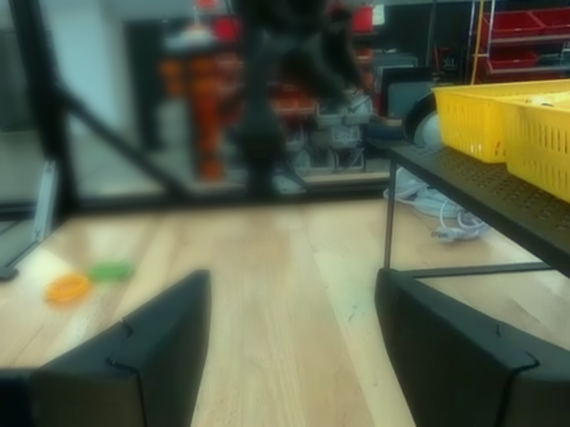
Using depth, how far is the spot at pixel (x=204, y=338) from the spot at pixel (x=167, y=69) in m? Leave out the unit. 2.826
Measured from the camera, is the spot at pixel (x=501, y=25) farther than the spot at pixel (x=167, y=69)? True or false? True.
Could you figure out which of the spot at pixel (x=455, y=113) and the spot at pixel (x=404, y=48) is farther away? spot at pixel (x=404, y=48)
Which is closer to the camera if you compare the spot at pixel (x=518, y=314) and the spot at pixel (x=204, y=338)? spot at pixel (x=204, y=338)
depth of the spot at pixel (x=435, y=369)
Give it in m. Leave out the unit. 0.079
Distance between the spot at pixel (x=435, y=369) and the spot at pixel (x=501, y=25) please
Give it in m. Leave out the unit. 4.567
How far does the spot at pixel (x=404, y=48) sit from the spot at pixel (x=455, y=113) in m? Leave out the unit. 4.761
